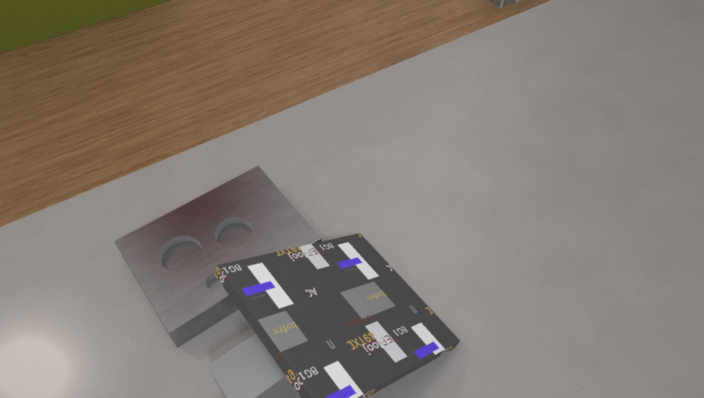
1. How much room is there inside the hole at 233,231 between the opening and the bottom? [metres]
0.013 m
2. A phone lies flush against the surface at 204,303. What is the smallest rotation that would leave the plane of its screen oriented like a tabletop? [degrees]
0°
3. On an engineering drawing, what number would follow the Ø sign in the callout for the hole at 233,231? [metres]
0.041 m
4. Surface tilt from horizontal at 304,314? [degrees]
31°
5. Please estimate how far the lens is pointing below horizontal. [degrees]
53°
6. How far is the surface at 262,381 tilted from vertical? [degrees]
90°
